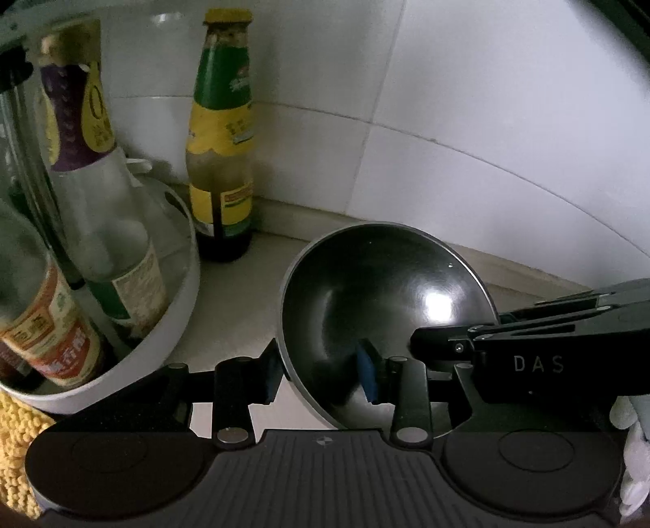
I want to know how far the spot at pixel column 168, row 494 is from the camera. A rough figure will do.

40mm.

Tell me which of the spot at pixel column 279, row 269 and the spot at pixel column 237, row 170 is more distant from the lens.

The spot at pixel column 279, row 269.

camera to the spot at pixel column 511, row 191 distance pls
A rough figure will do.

299mm.

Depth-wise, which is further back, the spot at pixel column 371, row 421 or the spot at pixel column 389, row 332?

The spot at pixel column 389, row 332.

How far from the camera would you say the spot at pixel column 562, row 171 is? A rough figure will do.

264mm.

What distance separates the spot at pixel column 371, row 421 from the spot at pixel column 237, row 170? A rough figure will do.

222mm.

